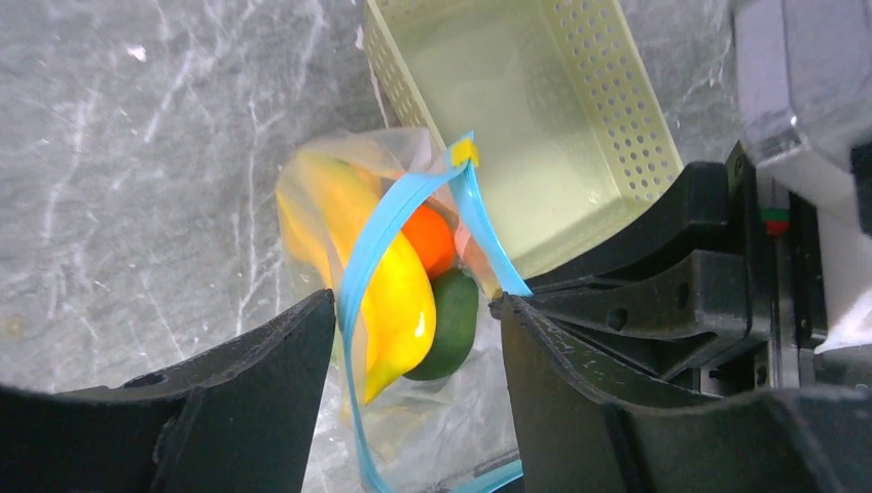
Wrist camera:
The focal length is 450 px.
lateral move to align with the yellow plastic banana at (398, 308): left 0.015 metres
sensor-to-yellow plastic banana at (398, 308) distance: 0.256 metres
